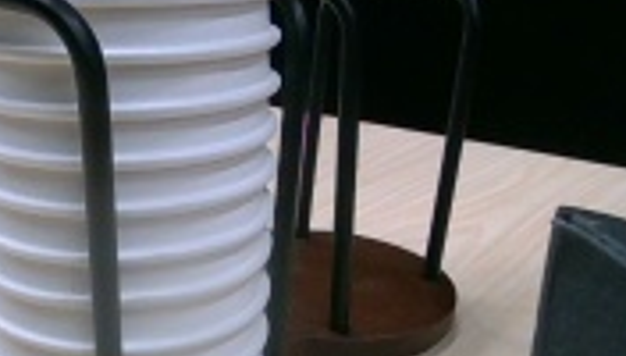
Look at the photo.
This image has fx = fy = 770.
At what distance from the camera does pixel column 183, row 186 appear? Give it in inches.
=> 7.2 in
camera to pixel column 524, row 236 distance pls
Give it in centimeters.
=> 42.0 cm
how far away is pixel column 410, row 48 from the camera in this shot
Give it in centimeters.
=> 107.7 cm
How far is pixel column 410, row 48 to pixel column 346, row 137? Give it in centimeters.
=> 84.6 cm
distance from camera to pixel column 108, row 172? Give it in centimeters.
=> 16.3 cm
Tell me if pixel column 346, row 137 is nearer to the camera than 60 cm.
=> yes
